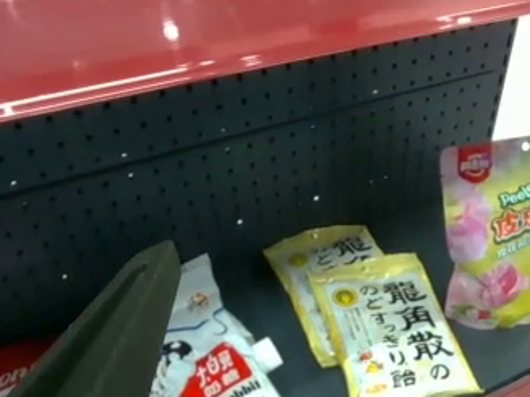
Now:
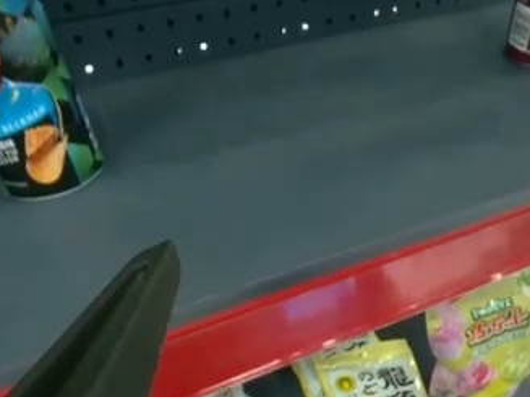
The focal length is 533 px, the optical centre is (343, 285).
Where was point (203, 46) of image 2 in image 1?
out of view
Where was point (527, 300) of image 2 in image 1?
out of view
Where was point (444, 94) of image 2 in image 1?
out of view
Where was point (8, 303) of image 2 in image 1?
out of view
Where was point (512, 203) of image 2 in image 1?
out of view
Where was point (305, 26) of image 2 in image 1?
out of view
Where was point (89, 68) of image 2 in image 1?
out of view
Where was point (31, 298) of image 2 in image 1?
out of view
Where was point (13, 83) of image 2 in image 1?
out of view
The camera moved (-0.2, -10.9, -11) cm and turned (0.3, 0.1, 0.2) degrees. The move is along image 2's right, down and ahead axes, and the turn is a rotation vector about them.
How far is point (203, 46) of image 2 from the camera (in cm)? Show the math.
Same point in image 1: out of view, so can't triangulate
Depth by eye ~ 47.5 cm
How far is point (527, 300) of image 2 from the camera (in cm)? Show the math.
Same point in image 1: out of view, so can't triangulate
Depth by eye ~ 60.3 cm
